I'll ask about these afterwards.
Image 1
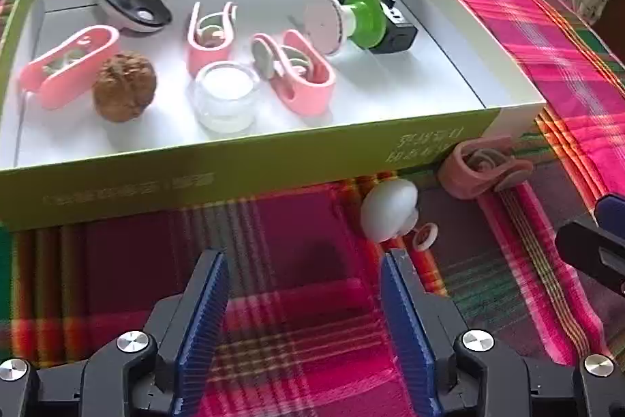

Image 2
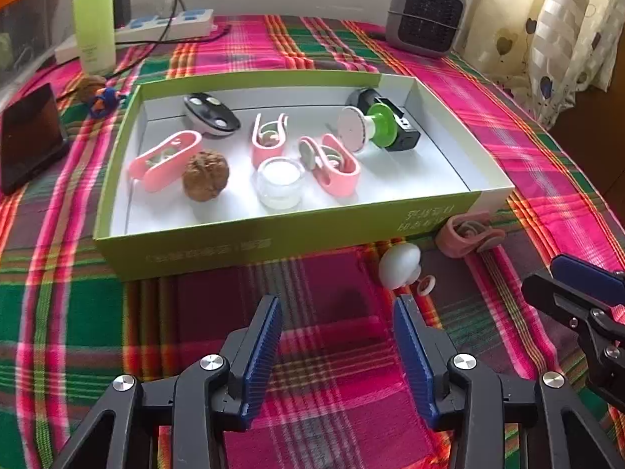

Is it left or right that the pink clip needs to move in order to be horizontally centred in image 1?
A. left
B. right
A.
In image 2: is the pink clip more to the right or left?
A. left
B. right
B.
